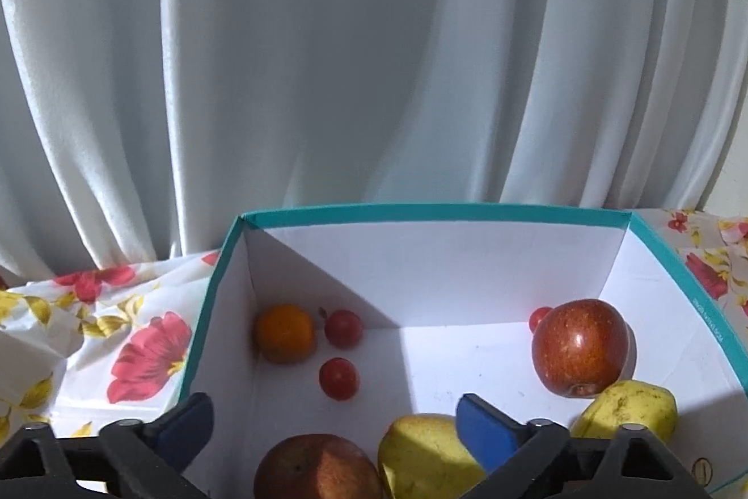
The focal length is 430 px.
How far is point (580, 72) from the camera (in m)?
0.330
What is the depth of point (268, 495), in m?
0.186
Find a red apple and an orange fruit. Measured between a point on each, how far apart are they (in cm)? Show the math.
Red apple: pixel (582, 337), depth ≈ 22.9 cm
Orange fruit: pixel (286, 334), depth ≈ 28.9 cm
Gap in the image plane ≈ 18.6 cm
Depth gap = 28.9 - 22.9 = 6.0 cm
Straight-line distance = sqrt(gap in the image plane^2 + depth gap^2) = sqrt(18.6^2 + 6.0^2) = 19.5 cm
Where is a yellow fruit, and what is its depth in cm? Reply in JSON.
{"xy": [629, 401], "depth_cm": 19.7}
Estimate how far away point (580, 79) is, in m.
0.335
